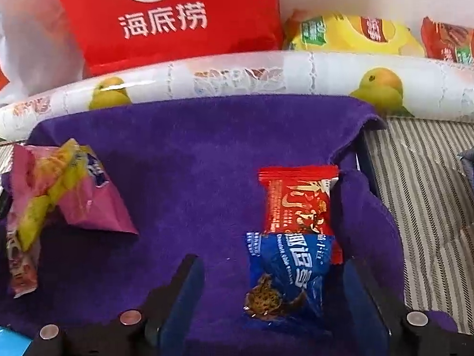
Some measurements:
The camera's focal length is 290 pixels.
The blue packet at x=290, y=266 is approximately 4.2 cm in width.
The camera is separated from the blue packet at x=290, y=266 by 15.6 cm.
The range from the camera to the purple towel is 23.4 cm.
